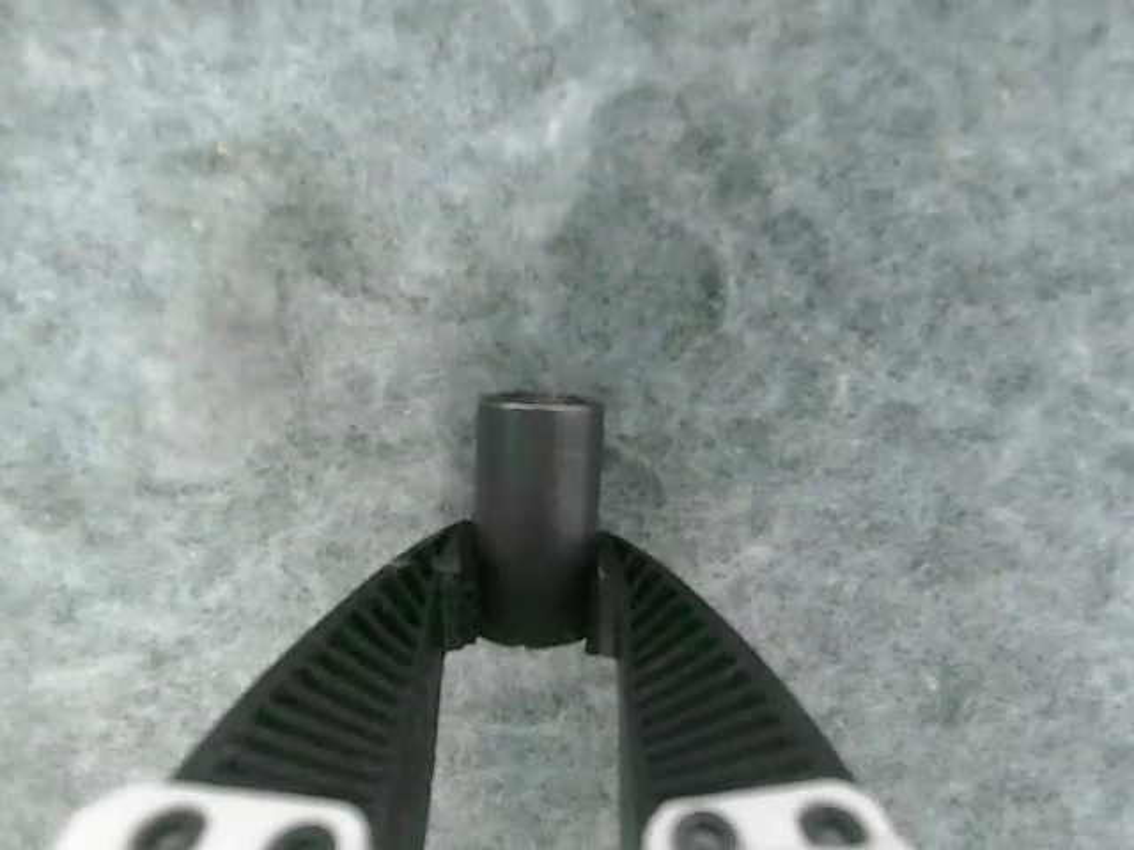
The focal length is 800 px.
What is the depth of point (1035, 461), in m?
0.127
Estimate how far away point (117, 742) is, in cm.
14.1
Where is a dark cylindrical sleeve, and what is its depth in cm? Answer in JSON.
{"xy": [539, 473], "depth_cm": 11.4}
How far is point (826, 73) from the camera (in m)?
0.116
